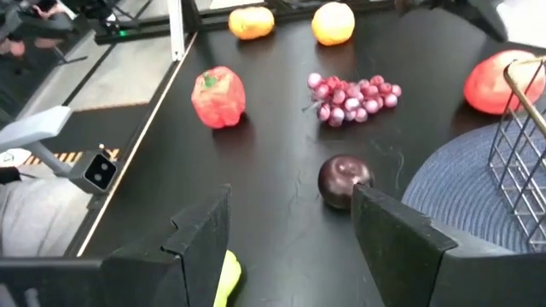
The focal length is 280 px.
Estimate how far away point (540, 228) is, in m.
0.257
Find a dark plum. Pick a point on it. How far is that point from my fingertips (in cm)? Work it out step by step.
Where the fingertips would meet: at (298, 198), depth: about 10.9 cm
Dark plum: at (343, 181), depth: about 28.1 cm
Forward = object depth - fingertip depth = 28.1 - 10.9 = 17.2 cm
Right of the fingertips: about 6.3 cm
Down from the fingertips: about 1.2 cm
Total distance = sqrt(forward^2 + right^2 + down^2) = sqrt(17.2^2 + 6.3^2 + 1.2^2) = 18.4 cm
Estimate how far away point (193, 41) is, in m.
0.636
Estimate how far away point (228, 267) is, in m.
0.264
